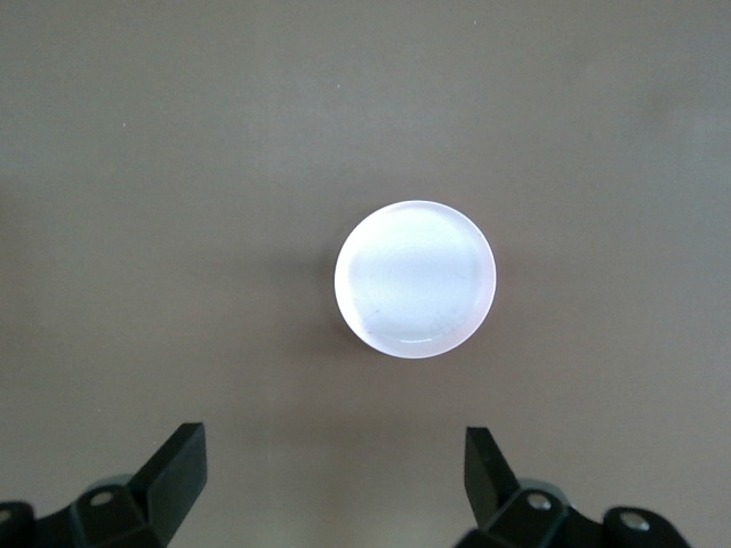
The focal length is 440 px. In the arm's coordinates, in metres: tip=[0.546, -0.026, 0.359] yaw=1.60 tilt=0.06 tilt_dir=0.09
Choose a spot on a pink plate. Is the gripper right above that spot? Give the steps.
Pink plate: pixel (415, 277)
Where the gripper would land: (354, 274)
Offset right in the image ≈ 0.071 m
Offset up in the image ≈ -0.006 m
Image right, in the arm's axes = (cos(yaw), sin(yaw)) = (cos(1.60), sin(1.60)) = (-0.029, 1.000)
Image up, in the arm's axes = (-sin(yaw), cos(yaw)) = (-1.000, -0.029)
Move = offset right × image right + offset up × image up = 0.071 × (-0.029, 1.000) + (-0.006) × (-1.000, -0.029) = (0.004, 0.071) m
Target = tip + move = (0.546, -0.026) + (0.004, 0.071) = (0.550, 0.045) m
Distance to move = √(0.004² + 0.071²) = 0.071 m
Lined up (within 0.02 m)? 0.071 ≥ 0.02, so no
